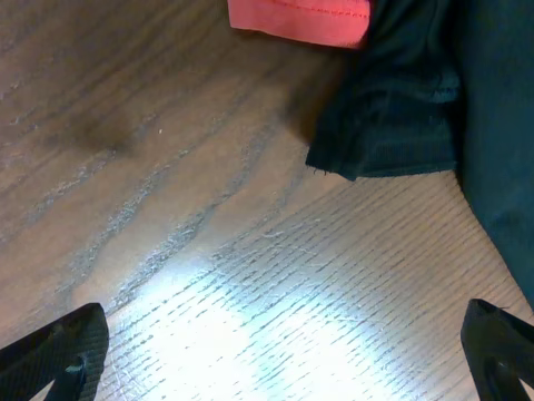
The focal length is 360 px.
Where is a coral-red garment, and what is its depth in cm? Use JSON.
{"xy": [327, 22], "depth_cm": 14.0}
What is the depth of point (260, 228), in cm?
16.8
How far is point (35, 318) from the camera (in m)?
0.157
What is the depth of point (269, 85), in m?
0.155
